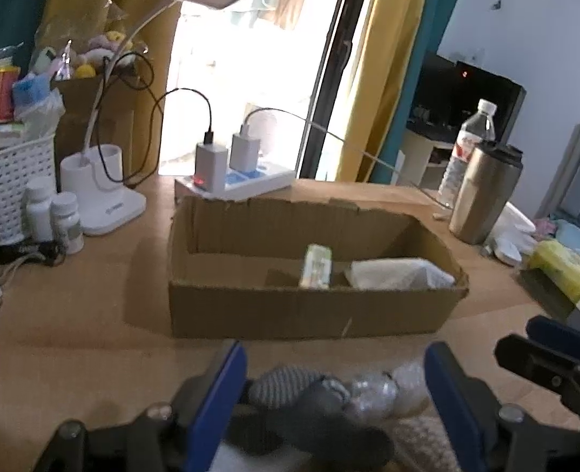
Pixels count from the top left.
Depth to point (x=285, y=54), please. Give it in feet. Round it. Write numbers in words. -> Five feet.
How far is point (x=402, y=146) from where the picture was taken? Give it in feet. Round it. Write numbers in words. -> Four feet.
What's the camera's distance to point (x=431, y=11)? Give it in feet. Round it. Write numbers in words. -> Three feet.
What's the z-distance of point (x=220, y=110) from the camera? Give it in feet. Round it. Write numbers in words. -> Six feet.
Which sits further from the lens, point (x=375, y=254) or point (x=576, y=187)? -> Point (x=576, y=187).
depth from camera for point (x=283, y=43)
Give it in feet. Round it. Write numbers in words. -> Five feet.
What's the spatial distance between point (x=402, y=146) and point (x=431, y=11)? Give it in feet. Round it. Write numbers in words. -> Two feet.
